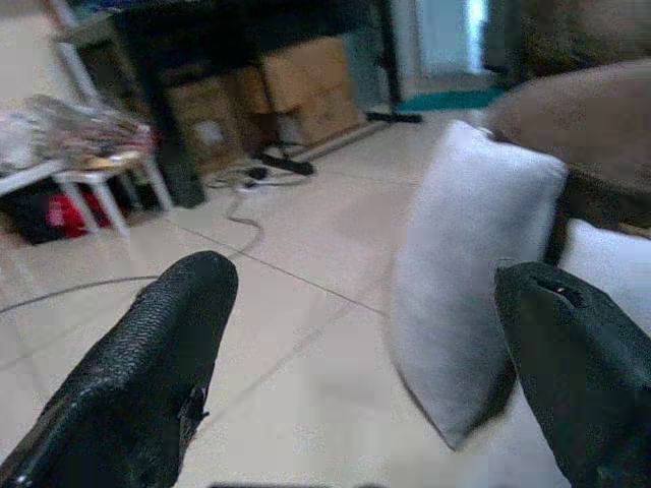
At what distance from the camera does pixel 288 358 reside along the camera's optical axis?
0.816 meters

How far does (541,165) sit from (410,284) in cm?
24.3

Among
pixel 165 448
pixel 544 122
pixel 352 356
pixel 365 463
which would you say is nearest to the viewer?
pixel 165 448

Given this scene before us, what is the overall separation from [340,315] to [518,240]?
494 mm

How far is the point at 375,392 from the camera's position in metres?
0.704

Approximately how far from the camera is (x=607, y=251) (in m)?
0.388

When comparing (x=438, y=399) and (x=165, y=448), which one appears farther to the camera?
(x=438, y=399)

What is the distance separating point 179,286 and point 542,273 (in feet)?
0.239

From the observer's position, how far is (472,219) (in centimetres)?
48.8

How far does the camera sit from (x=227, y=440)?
2.228ft

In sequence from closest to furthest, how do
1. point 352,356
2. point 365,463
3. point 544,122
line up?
point 544,122
point 365,463
point 352,356

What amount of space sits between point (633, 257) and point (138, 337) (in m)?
0.426

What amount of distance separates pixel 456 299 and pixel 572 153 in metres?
0.216

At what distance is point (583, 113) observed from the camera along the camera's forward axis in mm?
481

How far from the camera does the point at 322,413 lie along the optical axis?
0.690 m

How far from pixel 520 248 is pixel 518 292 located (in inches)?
16.20

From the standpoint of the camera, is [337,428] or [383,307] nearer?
[337,428]

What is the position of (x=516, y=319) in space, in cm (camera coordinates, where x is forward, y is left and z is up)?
(9.2, -4.1, -1.7)

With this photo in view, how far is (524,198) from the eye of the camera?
17.46 inches

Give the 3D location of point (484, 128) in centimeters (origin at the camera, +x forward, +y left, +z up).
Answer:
(58.2, -21.6, 16.3)

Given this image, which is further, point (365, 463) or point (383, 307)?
point (383, 307)

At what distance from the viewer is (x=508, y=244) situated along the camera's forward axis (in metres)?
0.467

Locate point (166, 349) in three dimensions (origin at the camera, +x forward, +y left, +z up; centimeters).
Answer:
(6.5, 2.6, -1.7)
